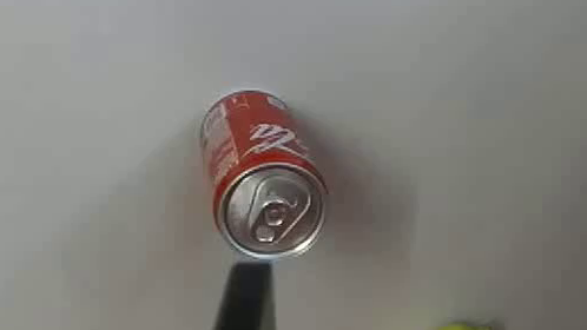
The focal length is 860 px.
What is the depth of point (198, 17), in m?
0.463
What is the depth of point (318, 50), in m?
0.485
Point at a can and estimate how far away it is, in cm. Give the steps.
Position in the image: (269, 193)
Edge pixels: (210, 183), (314, 165)
Size in the image = √((314 - 210)² + (183 - 165)²) = 106 px
Real size ≈ 5.0 cm
Depth = focal length · real size / size in the image = 860 · 5.0 / 106 = 40.6 cm
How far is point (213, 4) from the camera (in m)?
0.462
